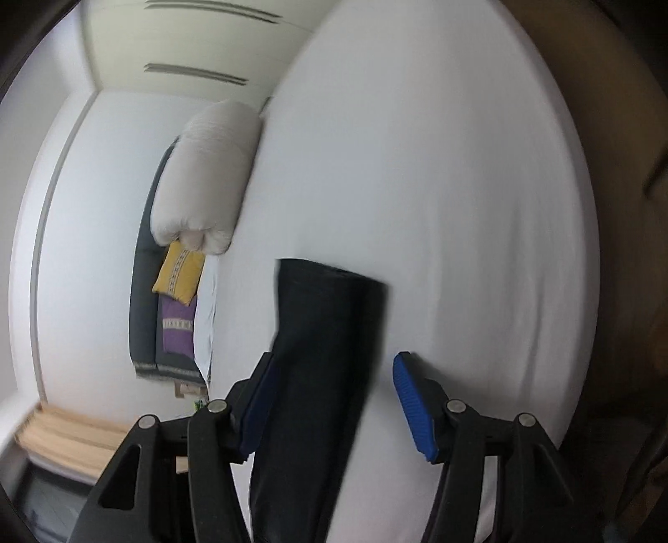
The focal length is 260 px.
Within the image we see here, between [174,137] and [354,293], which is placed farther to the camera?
[174,137]

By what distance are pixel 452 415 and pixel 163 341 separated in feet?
6.20

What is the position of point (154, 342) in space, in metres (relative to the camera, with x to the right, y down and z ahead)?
(-1.243, 0.390, 1.453)

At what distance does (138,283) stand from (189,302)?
1.568 feet

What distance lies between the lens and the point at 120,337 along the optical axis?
1.37 metres

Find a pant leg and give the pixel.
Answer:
(329, 334)

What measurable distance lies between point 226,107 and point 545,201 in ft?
2.83

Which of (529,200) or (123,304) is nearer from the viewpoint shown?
(529,200)

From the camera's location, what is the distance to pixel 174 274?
1403 millimetres

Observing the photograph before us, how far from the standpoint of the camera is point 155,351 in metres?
1.46

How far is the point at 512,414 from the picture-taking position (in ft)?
0.26

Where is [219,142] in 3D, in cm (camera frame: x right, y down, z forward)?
(-31.7, -40.8, 58.9)

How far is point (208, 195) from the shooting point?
60.8 cm

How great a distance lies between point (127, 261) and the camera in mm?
1374

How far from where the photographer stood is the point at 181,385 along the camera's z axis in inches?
63.09

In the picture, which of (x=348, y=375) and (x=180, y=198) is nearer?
(x=348, y=375)

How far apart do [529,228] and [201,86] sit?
7.162ft

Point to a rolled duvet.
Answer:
(205,176)

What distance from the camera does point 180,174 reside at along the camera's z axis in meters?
0.57
